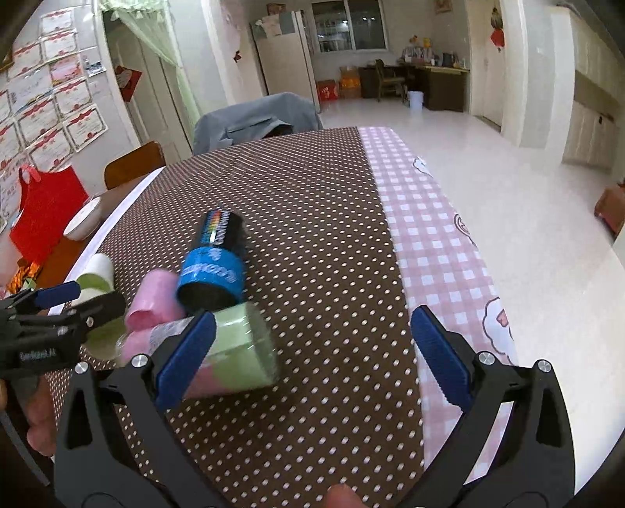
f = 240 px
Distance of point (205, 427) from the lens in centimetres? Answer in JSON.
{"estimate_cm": 14}
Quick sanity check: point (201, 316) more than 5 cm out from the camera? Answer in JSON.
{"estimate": true}
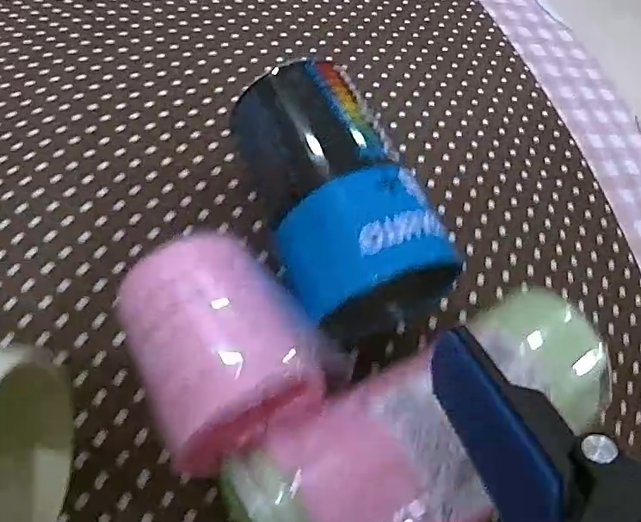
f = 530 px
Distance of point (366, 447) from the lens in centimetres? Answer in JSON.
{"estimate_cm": 14}
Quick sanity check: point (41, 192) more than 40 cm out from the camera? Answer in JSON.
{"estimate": false}
